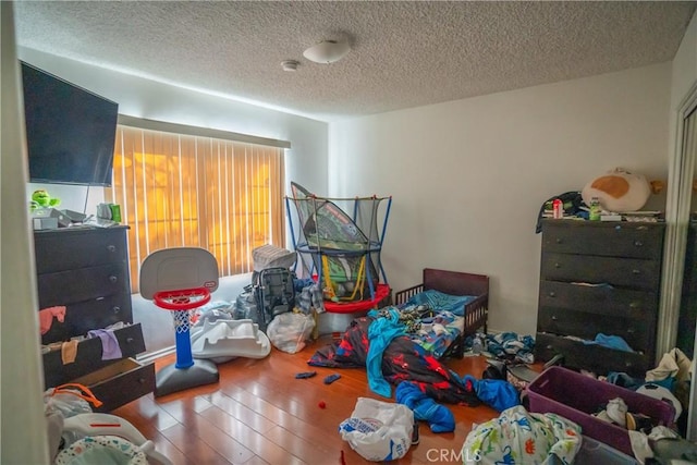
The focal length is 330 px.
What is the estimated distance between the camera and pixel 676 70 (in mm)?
2195

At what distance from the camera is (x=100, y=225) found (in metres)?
2.09

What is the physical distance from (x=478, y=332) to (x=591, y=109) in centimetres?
211

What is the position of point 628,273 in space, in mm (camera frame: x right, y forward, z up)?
(1892, 2236, -279)

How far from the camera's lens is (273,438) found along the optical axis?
5.88 ft

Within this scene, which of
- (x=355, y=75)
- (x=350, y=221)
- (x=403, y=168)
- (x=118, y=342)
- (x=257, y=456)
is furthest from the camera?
(x=403, y=168)

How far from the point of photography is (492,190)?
313 cm

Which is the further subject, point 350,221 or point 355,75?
point 350,221

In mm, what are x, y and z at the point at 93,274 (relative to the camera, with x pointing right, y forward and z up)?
(-1562, 2027, -260)

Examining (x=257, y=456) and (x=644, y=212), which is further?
(x=644, y=212)

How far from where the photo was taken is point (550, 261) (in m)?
2.49

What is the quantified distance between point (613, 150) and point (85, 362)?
3.84 meters

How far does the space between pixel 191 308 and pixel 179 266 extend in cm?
31

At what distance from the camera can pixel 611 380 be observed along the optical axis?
2.04m

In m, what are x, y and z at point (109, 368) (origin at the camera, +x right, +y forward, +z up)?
(-1.49, 2.07, -0.85)

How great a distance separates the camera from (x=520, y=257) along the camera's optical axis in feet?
9.91

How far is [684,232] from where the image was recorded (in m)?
2.11

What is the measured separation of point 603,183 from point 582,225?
37cm

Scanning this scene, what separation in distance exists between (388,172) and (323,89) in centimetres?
125

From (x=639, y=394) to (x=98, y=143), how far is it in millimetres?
3464

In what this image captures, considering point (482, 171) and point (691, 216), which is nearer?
point (691, 216)

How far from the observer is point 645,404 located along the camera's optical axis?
5.40 feet

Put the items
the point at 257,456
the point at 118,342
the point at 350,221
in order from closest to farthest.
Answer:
the point at 257,456 → the point at 118,342 → the point at 350,221
